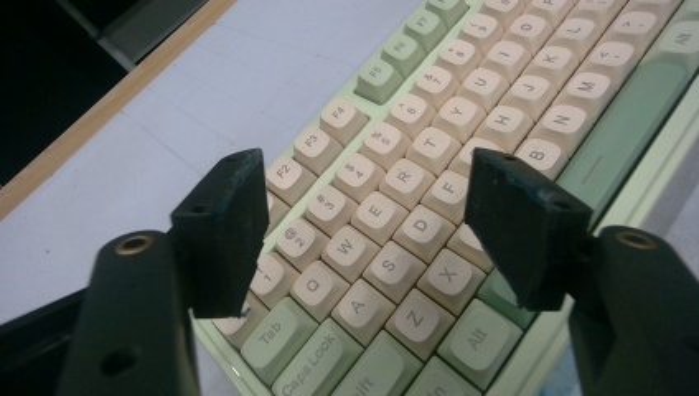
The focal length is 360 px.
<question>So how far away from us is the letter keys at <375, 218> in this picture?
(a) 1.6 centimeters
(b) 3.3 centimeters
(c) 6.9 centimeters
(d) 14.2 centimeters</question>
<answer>d</answer>
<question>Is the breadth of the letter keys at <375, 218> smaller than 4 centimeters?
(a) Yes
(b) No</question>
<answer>a</answer>
